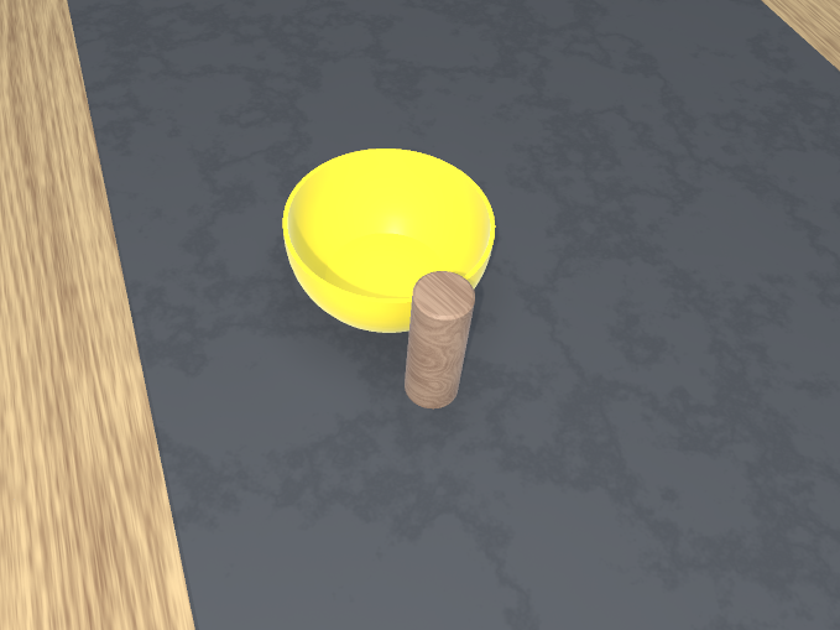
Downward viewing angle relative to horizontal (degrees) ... 53
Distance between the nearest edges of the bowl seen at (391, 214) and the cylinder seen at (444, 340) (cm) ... 0.4
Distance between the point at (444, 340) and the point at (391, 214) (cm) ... 15.2
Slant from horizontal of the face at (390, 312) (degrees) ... 87
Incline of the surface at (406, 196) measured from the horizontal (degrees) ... 66
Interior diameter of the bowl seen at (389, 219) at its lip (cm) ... 11.8
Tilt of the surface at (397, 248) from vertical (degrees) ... 90
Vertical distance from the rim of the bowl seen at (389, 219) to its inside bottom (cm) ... 5.3
